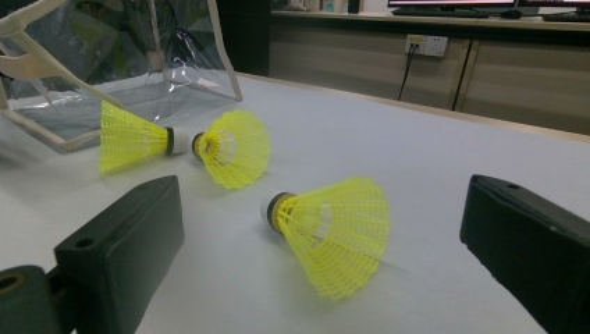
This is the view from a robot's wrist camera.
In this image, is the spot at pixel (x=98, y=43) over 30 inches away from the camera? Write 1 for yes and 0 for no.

0

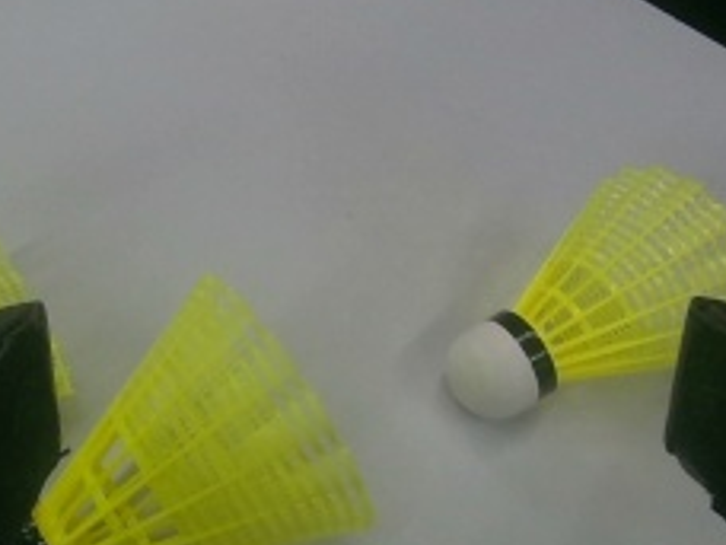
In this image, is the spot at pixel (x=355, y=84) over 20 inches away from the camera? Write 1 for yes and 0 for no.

0

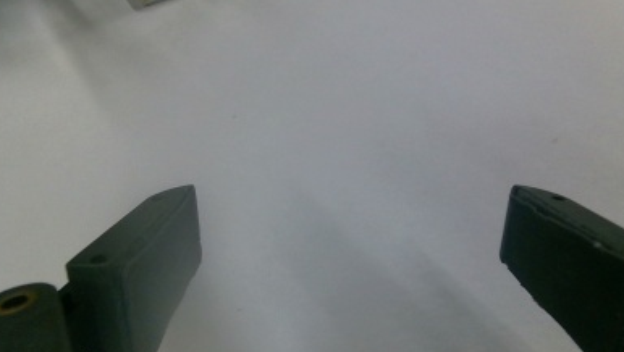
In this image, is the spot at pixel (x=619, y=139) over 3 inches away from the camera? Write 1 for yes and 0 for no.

1

